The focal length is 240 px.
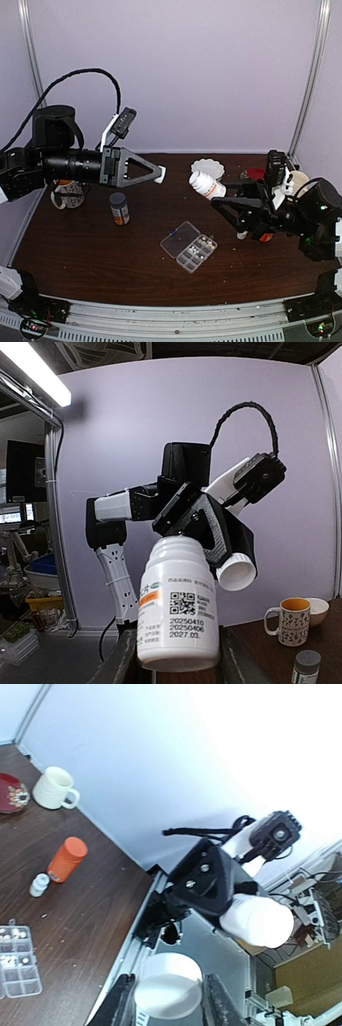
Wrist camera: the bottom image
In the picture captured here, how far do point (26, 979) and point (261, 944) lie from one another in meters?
0.39

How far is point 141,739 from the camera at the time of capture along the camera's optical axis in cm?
65.0

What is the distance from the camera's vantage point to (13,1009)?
0.28 m

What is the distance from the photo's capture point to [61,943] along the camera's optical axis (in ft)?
1.40

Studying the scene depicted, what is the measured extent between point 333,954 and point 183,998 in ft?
9.86

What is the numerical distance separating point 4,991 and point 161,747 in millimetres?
695

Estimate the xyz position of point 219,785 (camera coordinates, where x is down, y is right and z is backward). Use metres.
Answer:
(-0.203, 0.141, -0.666)

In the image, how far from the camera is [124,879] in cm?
68.4

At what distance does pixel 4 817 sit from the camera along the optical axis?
48.9 centimetres

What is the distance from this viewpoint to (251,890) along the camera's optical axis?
0.785 ft

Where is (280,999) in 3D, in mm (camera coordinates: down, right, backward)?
(1559, 1206, -2109)

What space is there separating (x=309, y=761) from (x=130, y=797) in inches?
21.87

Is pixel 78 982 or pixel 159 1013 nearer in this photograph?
pixel 159 1013

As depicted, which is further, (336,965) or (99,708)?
(336,965)

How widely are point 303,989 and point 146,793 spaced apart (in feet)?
8.94

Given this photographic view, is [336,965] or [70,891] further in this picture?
[336,965]

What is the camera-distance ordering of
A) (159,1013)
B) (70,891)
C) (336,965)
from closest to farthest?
(159,1013) → (70,891) → (336,965)

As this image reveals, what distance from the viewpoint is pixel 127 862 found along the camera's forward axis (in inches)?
29.25

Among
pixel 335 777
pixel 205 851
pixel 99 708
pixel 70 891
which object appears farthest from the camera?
pixel 99 708

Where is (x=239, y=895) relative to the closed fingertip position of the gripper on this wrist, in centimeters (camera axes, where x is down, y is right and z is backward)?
(-2.4, 5.5, -9.0)

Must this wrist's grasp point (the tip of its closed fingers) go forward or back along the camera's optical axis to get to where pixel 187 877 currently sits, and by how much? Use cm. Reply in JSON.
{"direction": "forward", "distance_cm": 14.9}

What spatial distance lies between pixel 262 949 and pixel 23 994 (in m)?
0.89

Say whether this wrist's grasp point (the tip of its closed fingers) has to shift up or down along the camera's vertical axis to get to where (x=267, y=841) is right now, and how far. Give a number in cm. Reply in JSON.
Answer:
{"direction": "up", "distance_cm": 7.0}

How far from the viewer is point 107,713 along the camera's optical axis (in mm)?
630

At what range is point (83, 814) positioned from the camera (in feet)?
2.38

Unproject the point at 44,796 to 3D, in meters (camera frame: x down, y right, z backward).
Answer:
(-0.165, -0.348, -0.588)

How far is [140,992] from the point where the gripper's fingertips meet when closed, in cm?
1.4
